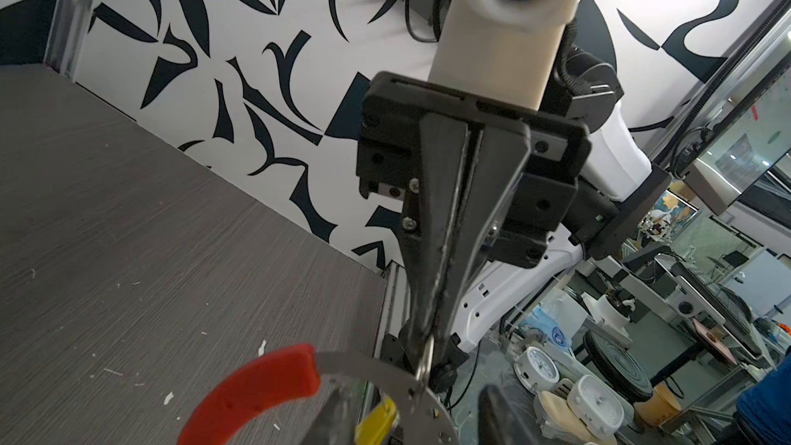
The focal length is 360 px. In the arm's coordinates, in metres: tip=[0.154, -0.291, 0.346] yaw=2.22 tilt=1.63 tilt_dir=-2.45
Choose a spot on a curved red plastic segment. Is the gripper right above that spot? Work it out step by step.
Curved red plastic segment: pixel (246, 408)
Where the gripper would land: (395, 431)
Offset right in the picture ~ -0.034 m
Offset up in the picture ~ 0.023 m
Picture right, in the arm's axes = (cos(yaw), sin(yaw)) = (cos(2.22), sin(2.22)) = (-0.605, 0.797)
Picture up, in the arm's axes = (-sin(yaw), cos(yaw)) = (-0.797, -0.605)
Move = offset right * picture right + offset up * picture up = -0.034 * (-0.605, 0.797) + 0.023 * (-0.797, -0.605) = (0.002, -0.041) m
Goal = tip + move = (0.154, -0.291) + (0.002, -0.041) = (0.156, -0.332) m
Length of the move = sqrt(0.002**2 + (-0.041)**2) = 0.041 m
Lined up (within 0.02 m)? 0.041 >= 0.02, so no
